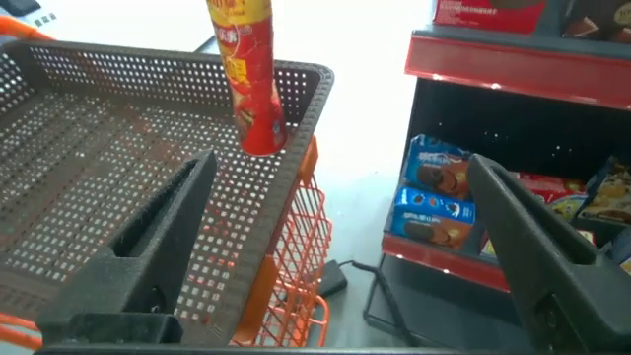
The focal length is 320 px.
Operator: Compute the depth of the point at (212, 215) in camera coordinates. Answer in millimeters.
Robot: 375 mm
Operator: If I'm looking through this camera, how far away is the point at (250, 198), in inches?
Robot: 15.1 in
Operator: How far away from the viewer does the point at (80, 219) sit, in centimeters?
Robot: 36.8 cm
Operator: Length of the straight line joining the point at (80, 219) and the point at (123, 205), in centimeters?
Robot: 4.8 cm
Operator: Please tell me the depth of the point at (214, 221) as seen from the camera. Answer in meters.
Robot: 0.370 m
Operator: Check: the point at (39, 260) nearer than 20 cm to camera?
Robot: nope
